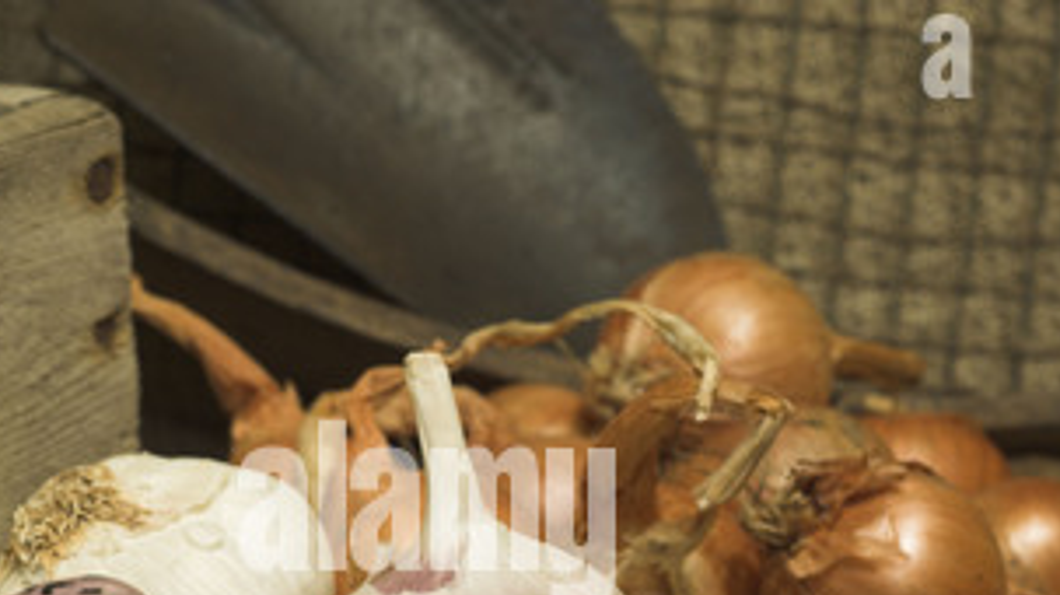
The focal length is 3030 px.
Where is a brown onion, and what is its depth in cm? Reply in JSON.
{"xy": [743, 330], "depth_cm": 45.5}
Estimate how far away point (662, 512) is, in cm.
41.8
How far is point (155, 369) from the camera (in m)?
0.504
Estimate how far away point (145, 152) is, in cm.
55.2
